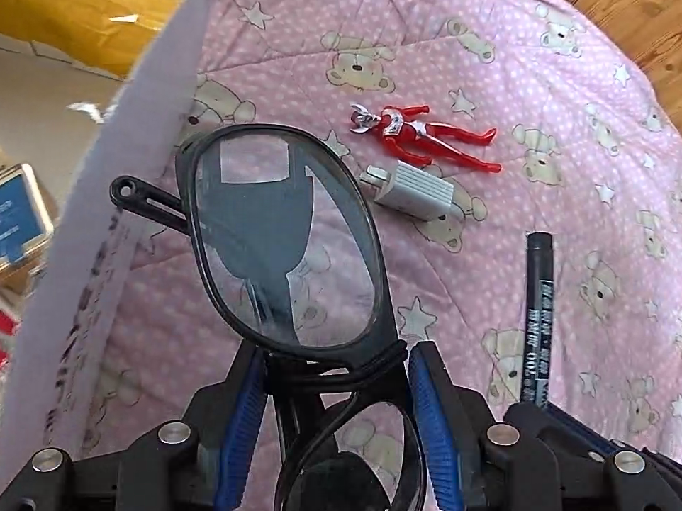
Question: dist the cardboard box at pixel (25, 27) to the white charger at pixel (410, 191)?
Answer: approximately 277 millimeters

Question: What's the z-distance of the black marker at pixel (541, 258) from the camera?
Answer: approximately 188 millimeters

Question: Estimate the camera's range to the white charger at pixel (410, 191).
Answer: approximately 269 millimeters

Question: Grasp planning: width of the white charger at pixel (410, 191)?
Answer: approximately 31 millimeters

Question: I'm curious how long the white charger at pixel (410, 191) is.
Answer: approximately 62 millimeters

